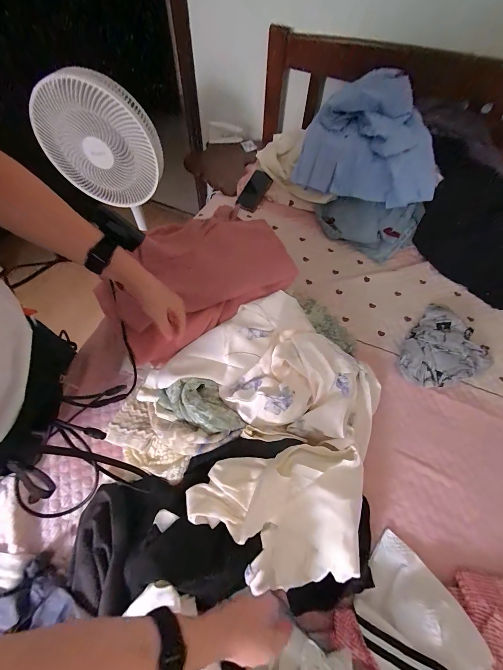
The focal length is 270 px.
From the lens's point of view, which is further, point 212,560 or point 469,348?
point 469,348

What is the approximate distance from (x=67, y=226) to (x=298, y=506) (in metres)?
0.54

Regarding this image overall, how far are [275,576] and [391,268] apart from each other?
843mm

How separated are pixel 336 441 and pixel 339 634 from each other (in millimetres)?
289

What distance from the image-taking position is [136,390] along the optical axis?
61.1 centimetres

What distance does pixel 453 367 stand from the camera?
63.7 cm

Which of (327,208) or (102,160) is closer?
(102,160)

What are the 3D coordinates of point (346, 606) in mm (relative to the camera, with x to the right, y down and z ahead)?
(159, 455, 459)

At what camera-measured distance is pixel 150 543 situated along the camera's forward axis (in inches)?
17.49

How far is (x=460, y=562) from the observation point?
49.0 cm

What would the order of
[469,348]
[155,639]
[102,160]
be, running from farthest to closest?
[102,160] > [469,348] > [155,639]

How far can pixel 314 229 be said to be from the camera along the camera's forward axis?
956 mm

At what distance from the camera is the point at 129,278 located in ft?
1.38

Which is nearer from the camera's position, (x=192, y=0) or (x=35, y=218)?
(x=35, y=218)

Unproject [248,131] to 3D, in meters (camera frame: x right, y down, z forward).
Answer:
(-0.015, -0.928, 1.247)

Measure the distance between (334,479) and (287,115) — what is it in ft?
3.98

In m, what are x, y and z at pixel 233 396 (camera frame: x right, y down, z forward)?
(-0.035, 0.123, 0.549)

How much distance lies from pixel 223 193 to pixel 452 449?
107.3 cm

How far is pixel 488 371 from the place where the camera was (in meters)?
0.69

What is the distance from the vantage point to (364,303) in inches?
31.63

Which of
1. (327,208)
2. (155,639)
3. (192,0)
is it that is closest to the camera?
(155,639)

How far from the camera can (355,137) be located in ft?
2.76

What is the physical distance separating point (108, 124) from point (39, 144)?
23.5cm
